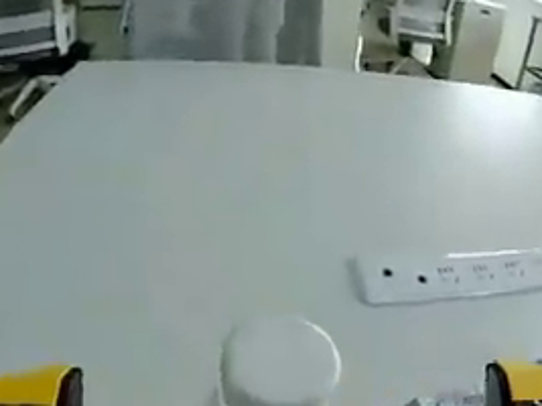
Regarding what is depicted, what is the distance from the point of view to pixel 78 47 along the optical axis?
95.79 inches

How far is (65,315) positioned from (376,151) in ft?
1.43

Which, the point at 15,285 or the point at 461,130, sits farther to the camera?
the point at 461,130

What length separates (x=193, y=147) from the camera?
0.54 m

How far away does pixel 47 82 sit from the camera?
2.33 metres

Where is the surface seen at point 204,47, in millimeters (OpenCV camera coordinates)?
(-148, -337, 887)

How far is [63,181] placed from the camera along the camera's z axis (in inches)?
18.00

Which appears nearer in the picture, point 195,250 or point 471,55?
point 195,250

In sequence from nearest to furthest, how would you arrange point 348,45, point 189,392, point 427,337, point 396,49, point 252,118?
point 189,392 → point 427,337 → point 252,118 → point 348,45 → point 396,49

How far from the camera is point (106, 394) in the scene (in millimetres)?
261

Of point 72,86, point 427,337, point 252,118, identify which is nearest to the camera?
point 427,337

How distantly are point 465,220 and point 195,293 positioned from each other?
0.31 metres

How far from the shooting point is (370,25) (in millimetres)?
3143

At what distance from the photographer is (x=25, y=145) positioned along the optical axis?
1.695 ft

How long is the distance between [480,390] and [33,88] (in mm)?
2782

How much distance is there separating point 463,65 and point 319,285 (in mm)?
3247

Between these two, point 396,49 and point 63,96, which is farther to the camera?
point 396,49

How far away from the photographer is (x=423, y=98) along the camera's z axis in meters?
0.76

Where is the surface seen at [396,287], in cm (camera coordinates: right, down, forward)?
(11.1, 7.5, 36.5)

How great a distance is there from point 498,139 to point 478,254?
1.096ft

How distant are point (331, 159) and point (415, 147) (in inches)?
5.52

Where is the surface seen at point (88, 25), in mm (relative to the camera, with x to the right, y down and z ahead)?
(-1925, -1827, 3916)

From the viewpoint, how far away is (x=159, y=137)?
0.56 metres
